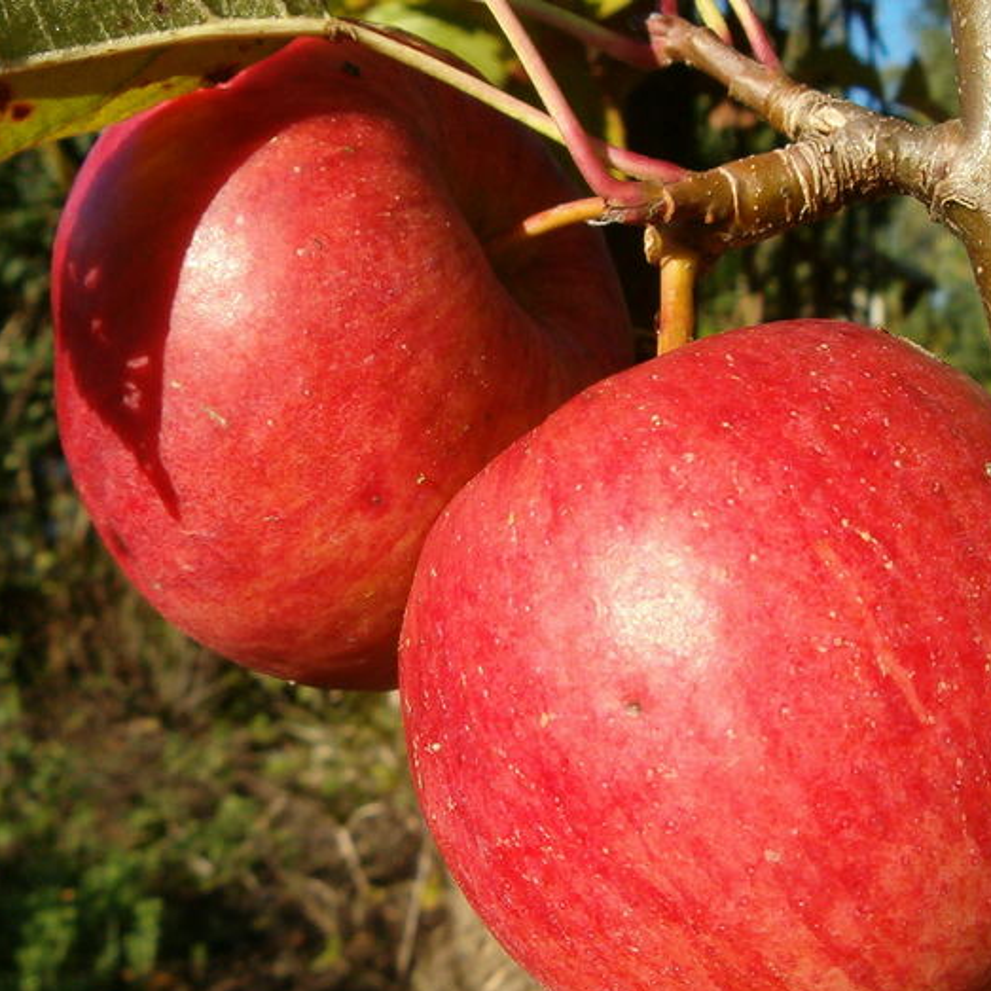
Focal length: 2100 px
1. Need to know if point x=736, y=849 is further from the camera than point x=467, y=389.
No
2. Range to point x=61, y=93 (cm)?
Looks like 22.1 cm.
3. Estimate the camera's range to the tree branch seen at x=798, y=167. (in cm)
That's 21.7 cm.
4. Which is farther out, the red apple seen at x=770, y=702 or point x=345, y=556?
Point x=345, y=556 is more distant.
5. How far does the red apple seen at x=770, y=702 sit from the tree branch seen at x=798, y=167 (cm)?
Close to 5.7 cm.
